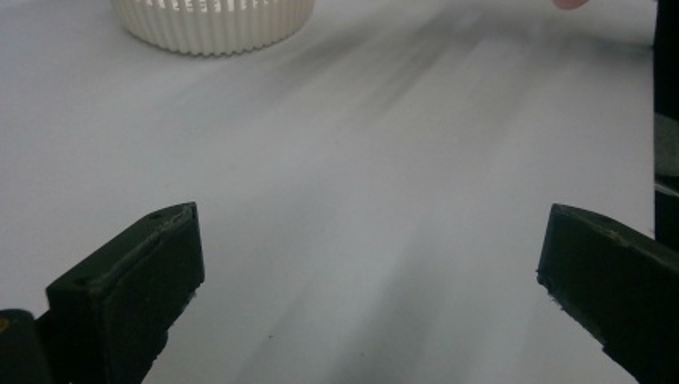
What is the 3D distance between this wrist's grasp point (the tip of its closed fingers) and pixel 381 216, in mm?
63

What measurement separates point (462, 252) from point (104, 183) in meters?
0.175

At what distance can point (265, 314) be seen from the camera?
0.139 m

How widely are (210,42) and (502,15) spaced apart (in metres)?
0.284

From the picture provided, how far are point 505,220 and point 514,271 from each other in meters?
0.030

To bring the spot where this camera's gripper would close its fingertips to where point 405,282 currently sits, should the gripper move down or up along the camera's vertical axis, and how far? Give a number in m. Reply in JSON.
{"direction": "down", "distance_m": 0.033}

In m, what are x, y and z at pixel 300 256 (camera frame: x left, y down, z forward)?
(0.018, 0.029, 0.156)

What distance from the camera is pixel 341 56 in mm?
257

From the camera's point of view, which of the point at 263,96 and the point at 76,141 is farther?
the point at 263,96

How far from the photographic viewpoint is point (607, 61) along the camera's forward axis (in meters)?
0.310

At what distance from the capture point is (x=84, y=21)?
23.9cm

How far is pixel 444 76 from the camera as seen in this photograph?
0.261 m

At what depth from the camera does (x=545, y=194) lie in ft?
0.658

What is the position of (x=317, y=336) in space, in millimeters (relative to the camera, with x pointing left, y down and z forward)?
(9, 57, 136)

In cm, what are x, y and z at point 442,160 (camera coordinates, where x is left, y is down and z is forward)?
(-6.1, -1.9, 20.5)

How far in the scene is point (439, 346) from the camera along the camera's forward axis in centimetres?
14.0

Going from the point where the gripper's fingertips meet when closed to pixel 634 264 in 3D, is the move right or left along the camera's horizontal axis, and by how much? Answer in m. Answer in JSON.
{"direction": "right", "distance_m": 0.043}

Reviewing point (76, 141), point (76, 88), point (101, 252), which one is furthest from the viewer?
point (76, 88)

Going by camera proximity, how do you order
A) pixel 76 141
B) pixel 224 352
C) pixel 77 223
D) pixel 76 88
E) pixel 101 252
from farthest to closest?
pixel 76 88 > pixel 76 141 > pixel 77 223 > pixel 224 352 > pixel 101 252

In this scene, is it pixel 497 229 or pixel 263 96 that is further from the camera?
pixel 263 96

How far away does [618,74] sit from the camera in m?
0.298

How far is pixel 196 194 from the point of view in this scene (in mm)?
168

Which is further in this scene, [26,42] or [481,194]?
[26,42]

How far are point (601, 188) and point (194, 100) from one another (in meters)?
0.252

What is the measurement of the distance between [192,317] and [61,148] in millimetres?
116

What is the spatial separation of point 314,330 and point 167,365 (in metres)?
0.054

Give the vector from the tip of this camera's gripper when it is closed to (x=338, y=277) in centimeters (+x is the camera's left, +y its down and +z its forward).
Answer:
(1.0, 3.0, 3.9)
